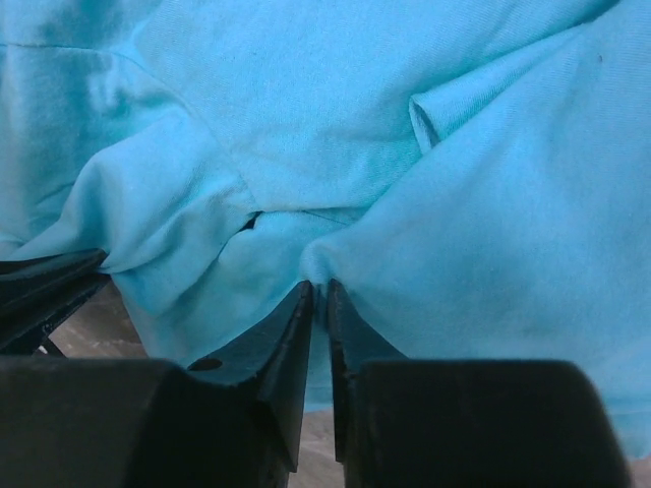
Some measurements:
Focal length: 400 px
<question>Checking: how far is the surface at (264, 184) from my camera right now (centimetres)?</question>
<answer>13.8 cm</answer>
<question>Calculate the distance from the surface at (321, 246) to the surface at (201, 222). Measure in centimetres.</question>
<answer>4.9 cm</answer>
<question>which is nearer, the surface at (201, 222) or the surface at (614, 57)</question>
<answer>the surface at (614, 57)</answer>
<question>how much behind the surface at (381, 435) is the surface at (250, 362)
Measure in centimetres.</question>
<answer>4.2 cm</answer>
